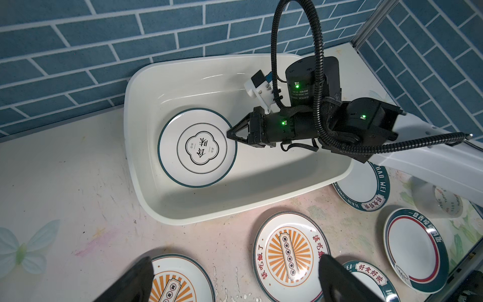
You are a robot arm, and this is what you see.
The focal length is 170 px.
The lettered plate at (197, 152) lies at roughly forty-one centimetres from the camera.
The sideways correction needed to align the end effector with the lettered plate at (197, 152) is nine centimetres to the left.
